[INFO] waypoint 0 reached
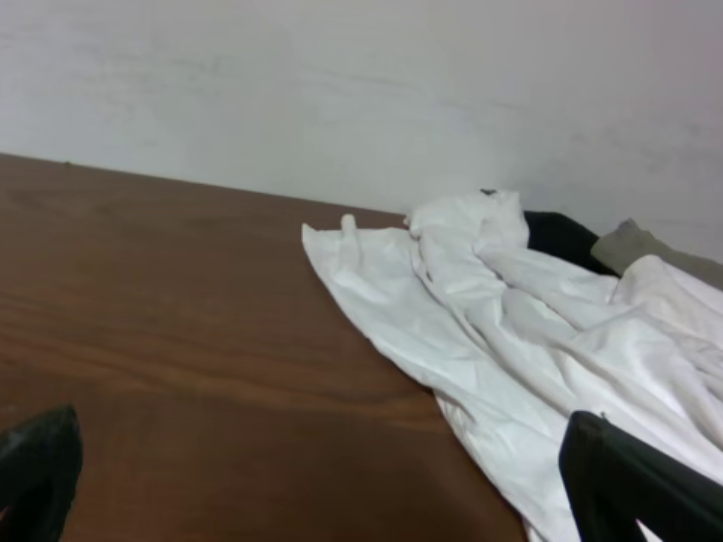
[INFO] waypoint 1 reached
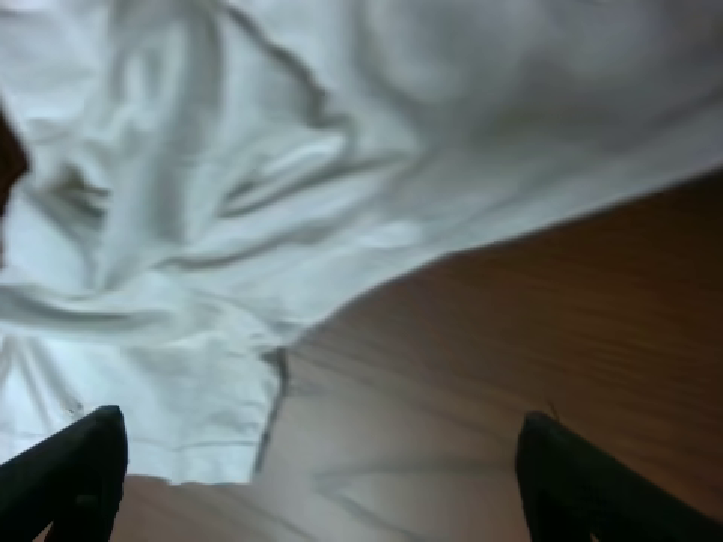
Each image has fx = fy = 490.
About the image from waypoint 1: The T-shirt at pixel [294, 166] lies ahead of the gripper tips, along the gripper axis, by 0.165 m.
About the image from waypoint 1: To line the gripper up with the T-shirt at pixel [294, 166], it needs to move 0.014 m left.
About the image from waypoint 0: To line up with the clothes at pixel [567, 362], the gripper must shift right.
